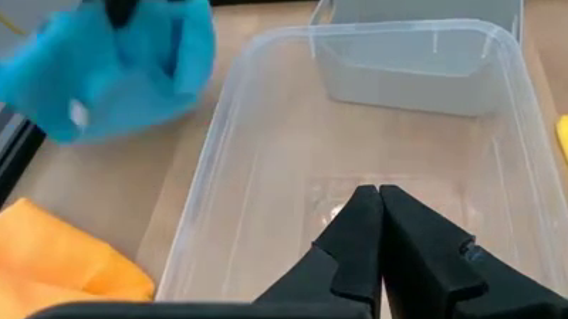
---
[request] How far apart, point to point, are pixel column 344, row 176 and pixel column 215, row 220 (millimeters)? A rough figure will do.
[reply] 190
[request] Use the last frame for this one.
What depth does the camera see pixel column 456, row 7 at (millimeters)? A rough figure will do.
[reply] 458
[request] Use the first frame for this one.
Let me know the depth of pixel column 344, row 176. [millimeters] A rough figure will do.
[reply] 418
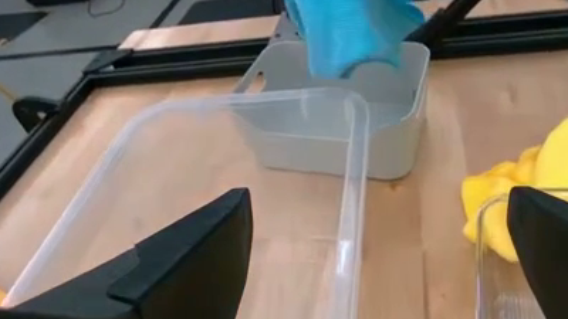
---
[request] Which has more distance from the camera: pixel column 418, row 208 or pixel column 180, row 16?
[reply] pixel column 180, row 16
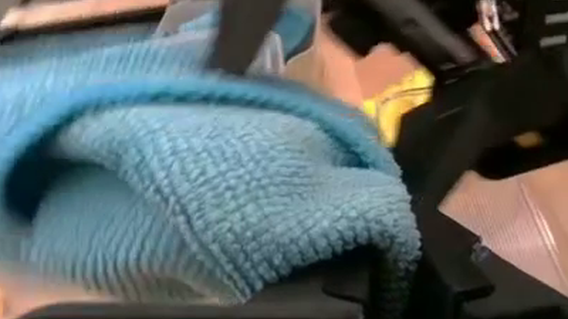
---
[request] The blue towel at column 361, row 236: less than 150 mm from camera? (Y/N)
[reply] Y.
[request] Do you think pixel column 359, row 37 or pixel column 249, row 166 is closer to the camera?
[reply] pixel column 249, row 166
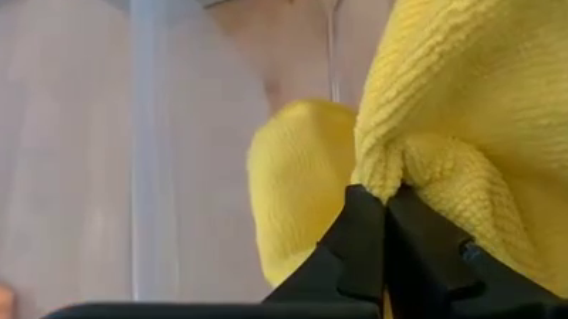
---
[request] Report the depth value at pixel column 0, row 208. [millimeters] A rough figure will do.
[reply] 453
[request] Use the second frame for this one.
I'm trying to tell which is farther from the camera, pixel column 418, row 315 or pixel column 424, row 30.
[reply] pixel column 424, row 30
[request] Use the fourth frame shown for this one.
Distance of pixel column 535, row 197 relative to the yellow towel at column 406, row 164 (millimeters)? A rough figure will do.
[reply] 40
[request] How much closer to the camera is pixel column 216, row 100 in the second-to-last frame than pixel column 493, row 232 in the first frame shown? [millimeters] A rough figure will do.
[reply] 260
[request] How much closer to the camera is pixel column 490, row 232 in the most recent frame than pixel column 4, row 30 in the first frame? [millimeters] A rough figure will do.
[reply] 2344
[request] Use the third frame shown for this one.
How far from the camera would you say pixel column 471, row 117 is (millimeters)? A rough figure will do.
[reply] 136
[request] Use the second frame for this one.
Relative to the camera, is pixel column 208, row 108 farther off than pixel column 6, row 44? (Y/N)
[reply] N.
